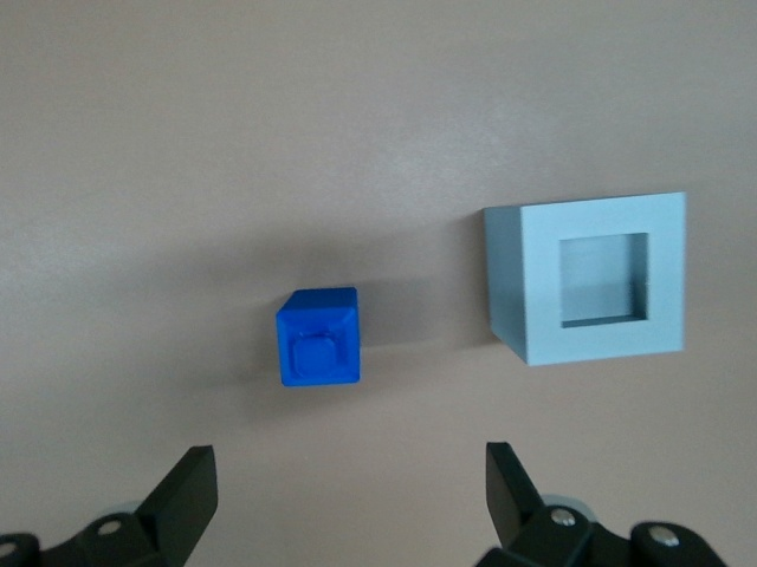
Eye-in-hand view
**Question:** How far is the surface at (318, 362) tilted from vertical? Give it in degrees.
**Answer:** 80

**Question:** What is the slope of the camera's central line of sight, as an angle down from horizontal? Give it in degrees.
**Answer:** 81

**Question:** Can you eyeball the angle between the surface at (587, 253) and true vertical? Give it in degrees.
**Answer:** 87

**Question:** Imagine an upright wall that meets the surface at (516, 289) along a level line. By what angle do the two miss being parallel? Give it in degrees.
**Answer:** 2

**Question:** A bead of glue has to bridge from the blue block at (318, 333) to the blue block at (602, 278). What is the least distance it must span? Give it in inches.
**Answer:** 3.6

